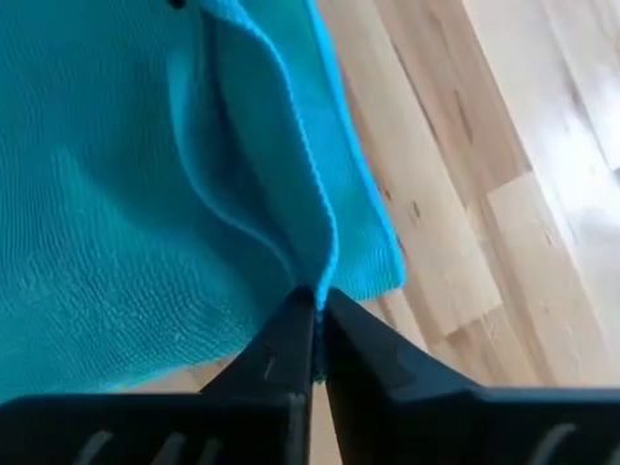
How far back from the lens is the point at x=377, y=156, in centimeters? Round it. 18 cm.
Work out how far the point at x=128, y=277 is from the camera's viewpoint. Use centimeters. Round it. It's roughly 14 cm from the lens.
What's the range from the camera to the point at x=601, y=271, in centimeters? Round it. Looks like 22 cm.
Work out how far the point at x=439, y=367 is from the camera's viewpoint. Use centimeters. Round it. The camera is 7 cm from the point at x=439, y=367.
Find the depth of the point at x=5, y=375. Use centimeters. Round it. Depth: 13 cm.
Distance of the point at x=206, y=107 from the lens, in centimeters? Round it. The point at x=206, y=107 sits about 15 cm away.
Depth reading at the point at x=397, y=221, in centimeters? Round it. Maybe 19 cm.
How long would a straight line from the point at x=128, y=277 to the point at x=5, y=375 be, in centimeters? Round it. It's about 5 cm.
